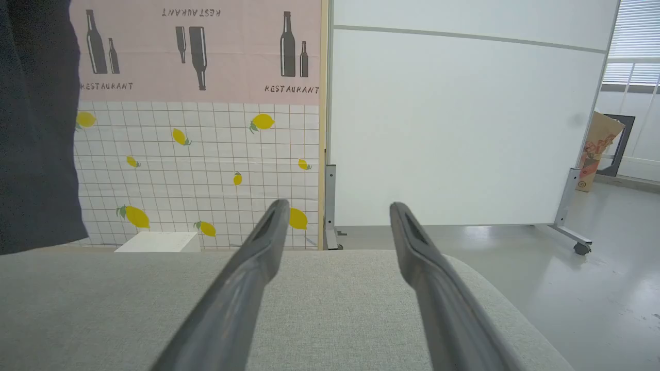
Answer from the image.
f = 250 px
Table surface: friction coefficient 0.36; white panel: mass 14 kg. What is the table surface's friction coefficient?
0.36

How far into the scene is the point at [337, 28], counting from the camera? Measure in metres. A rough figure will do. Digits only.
0.92

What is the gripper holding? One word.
Nothing

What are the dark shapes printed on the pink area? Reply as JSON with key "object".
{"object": "bottles"}

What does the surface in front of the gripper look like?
It is a flat, speckled grey tabletop with a rounded corner.

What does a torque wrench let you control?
How tightly a fastener is turned

